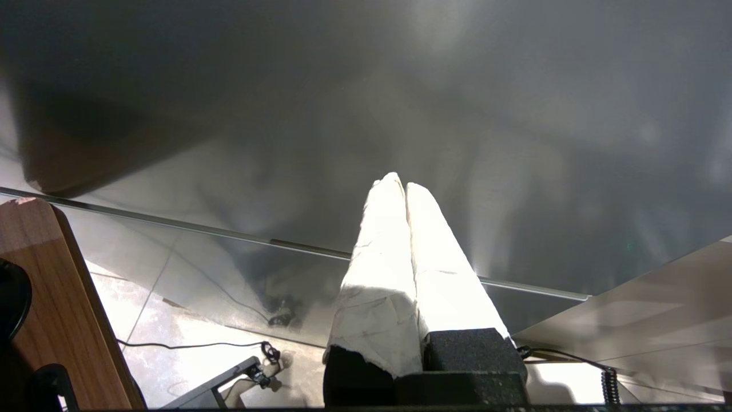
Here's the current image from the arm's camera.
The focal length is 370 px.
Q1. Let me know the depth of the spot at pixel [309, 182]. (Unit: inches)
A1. 10.4 in

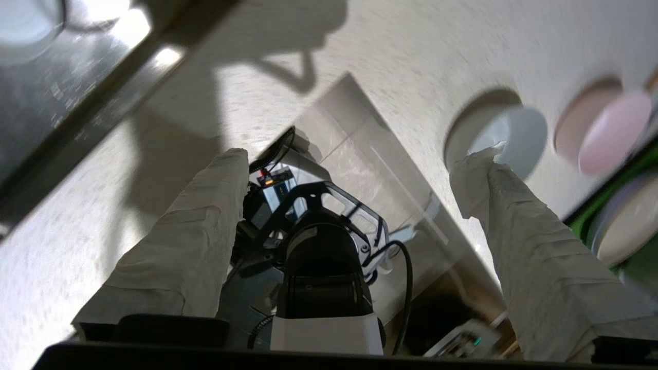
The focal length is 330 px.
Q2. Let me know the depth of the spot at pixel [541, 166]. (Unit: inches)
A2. 18.7 in

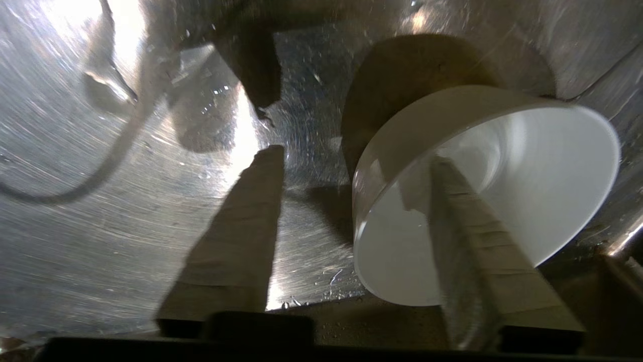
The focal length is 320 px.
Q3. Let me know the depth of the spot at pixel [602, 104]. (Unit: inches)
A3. 6.8 in

